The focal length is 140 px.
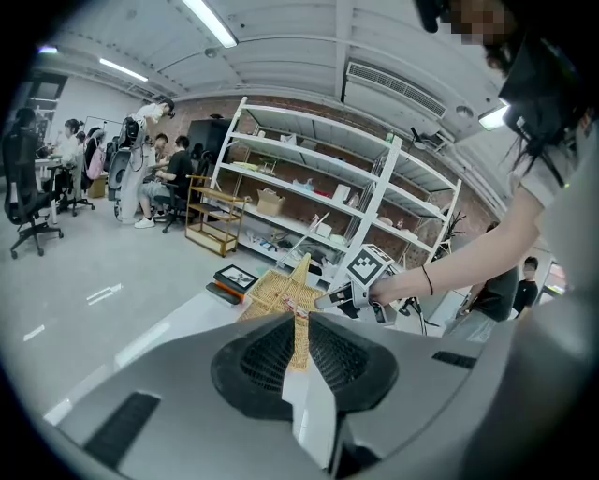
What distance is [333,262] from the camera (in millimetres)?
2129

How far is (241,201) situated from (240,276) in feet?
3.806

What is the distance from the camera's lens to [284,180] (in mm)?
2052

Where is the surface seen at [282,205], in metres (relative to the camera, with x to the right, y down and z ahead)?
(-0.240, -0.457, 1.707)

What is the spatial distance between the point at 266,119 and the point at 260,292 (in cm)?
229.0

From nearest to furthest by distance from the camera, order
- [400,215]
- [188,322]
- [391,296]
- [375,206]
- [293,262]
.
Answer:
1. [391,296]
2. [188,322]
3. [375,206]
4. [293,262]
5. [400,215]

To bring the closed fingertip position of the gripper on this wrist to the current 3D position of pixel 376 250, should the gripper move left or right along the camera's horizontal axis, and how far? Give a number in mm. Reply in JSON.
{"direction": "right", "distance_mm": 147}

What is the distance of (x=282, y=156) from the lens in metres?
1.856

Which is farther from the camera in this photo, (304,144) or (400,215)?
(400,215)

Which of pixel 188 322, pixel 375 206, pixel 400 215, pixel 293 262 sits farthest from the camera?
pixel 400 215

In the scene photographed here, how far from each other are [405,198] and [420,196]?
78.3cm

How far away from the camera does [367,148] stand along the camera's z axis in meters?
1.493

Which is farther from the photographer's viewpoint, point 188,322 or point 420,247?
point 420,247

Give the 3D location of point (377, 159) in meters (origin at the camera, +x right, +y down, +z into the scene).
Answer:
(1.063, -1.160, 1.675)

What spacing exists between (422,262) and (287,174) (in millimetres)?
2680

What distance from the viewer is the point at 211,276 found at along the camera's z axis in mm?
1163

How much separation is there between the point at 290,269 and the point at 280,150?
1.535 metres

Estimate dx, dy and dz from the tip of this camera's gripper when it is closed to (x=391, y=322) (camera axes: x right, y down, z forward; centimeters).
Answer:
(17.4, 10.7, 12.6)

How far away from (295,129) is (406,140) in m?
1.732

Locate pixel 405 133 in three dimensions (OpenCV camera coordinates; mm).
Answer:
(1527, -1603, 1484)

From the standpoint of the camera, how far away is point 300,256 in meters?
1.798

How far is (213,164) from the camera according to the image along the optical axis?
1723mm

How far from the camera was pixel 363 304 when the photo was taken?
0.799 ft

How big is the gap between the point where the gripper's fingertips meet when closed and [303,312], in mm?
279

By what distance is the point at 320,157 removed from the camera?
1343 millimetres

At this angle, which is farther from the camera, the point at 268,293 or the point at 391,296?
the point at 268,293

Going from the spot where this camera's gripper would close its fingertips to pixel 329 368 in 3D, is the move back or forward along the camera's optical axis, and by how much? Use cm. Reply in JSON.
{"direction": "back", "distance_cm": 3.3}
